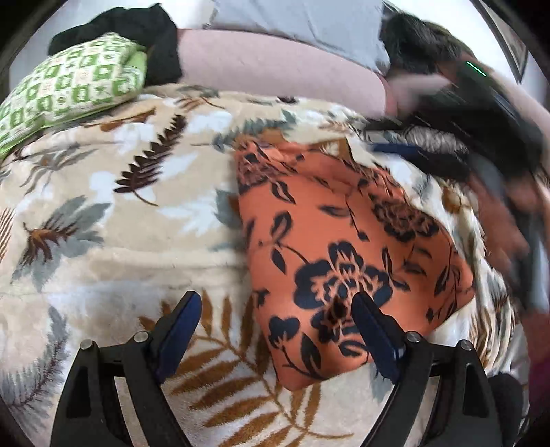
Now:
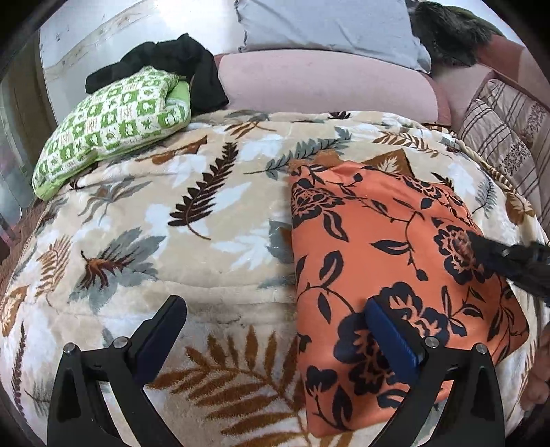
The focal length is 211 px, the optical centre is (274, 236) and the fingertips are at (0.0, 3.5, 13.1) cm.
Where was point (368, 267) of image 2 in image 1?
[315, 225]
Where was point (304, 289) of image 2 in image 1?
[256, 246]
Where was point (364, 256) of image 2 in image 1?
[310, 217]
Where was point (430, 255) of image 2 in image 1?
[370, 221]
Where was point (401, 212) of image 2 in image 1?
[341, 188]
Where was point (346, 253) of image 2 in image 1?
[294, 213]
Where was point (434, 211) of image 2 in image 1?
[371, 190]
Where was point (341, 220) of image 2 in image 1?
[287, 187]
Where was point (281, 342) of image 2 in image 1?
[235, 304]
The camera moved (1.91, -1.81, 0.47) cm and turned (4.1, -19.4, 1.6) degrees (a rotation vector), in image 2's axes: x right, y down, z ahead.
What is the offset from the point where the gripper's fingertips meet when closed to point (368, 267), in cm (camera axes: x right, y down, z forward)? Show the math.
Same point in image 1: (315, 225)
Lens distortion: too large to triangulate
Estimated depth ≈ 13.2 cm
Right of the camera ≈ 6.4 cm
Down from the camera ≈ 2.1 cm
From the fingertips = (right, down, depth) - fingertips = (6.4, 2.1, 13.2) - (0.0, 3.5, 13.1) = (6.4, -1.4, 0.1) cm
If I closed now, would that point be between the fingertips? no
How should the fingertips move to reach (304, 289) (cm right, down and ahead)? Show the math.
Same point in image 1: (256, 246)
Lens distortion: small
With the camera's turn undone = (256, 246) rotated by (-4.1, 19.4, -1.6) degrees = (329, 261)
Disparity in y = 261 - 289 = -28 px
Pixels from centre = 261 - 236 = 25 px
Depth = (focal length × move down - pixels from centre × move ahead) / disparity = (211 × (-1.81) - 25 × 0.47) / (-28) = (-381.91 - 11.75) / (-28) = -393.66 / (-28) = 14.1 cm
Right of the camera ≈ 2.1 cm
Down from the camera ≈ 3.7 cm
From the fingertips = (right, down, depth) - fingertips = (2.1, 3.7, 14.1) - (0.0, 3.5, 13.1) = (2.1, 0.2, 1.0) cm
If I closed now, would that point be between the fingertips? maybe
